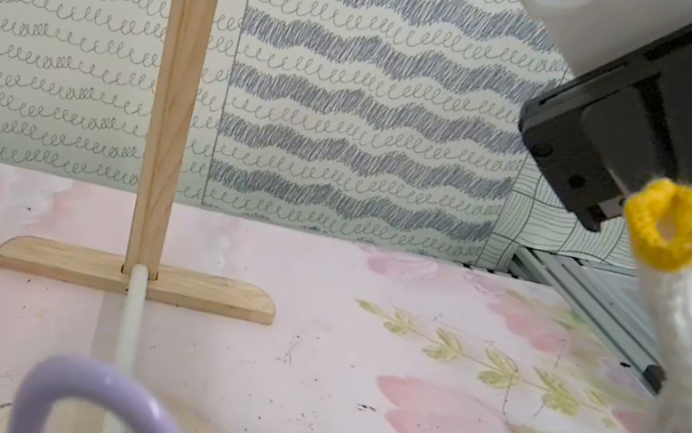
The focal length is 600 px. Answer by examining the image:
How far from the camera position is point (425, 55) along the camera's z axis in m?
0.685

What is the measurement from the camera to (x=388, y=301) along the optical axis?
0.586 metres

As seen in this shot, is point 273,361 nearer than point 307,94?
Yes

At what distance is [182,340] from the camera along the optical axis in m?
0.429

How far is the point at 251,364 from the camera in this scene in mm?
435

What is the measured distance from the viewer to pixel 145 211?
421 millimetres

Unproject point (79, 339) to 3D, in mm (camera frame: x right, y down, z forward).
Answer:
(-185, 80, 386)

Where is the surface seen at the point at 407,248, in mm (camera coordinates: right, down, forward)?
(65, 36, 787)

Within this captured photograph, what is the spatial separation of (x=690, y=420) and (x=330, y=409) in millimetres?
278

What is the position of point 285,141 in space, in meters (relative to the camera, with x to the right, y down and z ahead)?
(-0.075, -0.082, 0.695)

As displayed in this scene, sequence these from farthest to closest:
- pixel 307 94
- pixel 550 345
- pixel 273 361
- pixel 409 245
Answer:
pixel 409 245, pixel 307 94, pixel 550 345, pixel 273 361

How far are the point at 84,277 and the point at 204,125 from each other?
0.275 metres

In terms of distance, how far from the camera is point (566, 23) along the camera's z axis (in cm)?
24.4

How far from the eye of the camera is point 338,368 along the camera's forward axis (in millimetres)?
469

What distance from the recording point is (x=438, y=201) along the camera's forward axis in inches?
30.17

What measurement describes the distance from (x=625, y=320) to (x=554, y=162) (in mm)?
497

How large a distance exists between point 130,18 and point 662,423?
0.574 metres

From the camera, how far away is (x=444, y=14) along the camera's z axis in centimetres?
67.0

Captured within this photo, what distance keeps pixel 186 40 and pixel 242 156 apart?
340 mm

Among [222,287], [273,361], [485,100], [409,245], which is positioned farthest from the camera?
[409,245]

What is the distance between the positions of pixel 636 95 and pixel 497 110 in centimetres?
49.1

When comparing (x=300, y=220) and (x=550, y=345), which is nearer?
(x=550, y=345)

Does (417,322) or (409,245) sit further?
(409,245)
